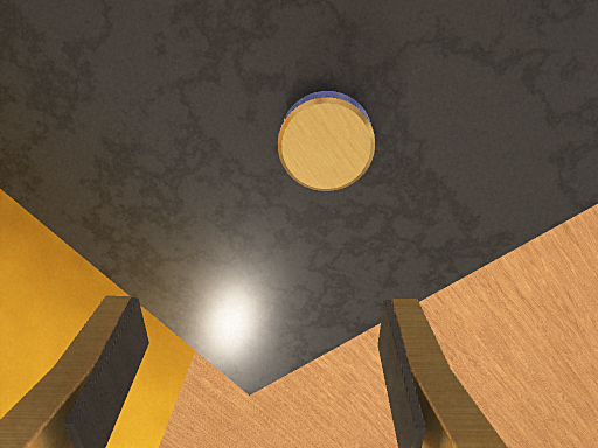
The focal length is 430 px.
For alignment with the can, would you move the gripper left or right? Answer: right
The gripper must shift which way to line up with point column 409, row 156, left or right? Answer: right
Which way should I jog the tool to line it up with point column 470, row 176, left or right? Answer: right
Would the hand remain short of the can following a 6 inches forward move along its axis? Answer: yes
Determine the left-right offset of point column 317, row 114 from the fingertips. [inches] Digits only. Use signs: + is right. Answer: +1
